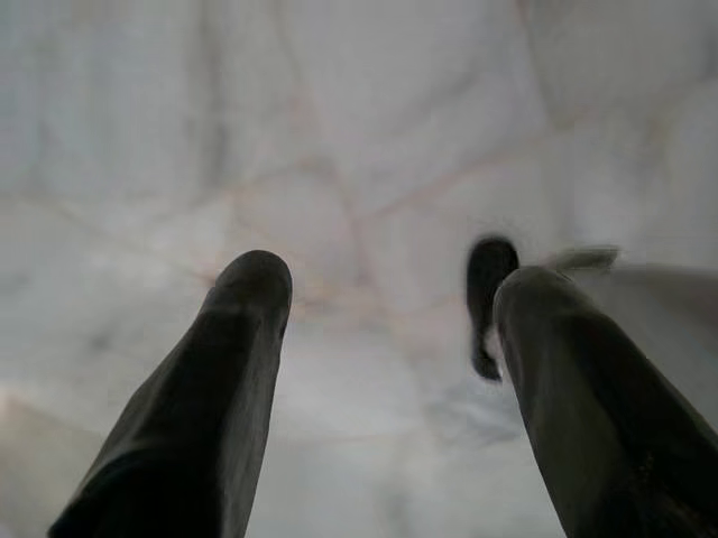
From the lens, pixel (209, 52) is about 0.63 meters away.
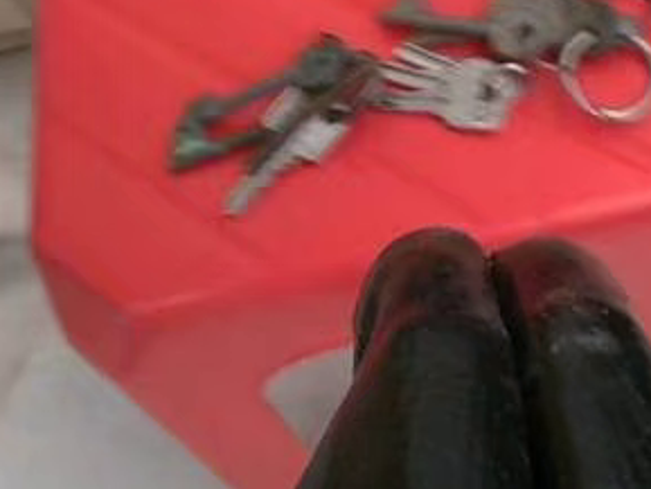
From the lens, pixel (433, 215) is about 0.28 meters away.
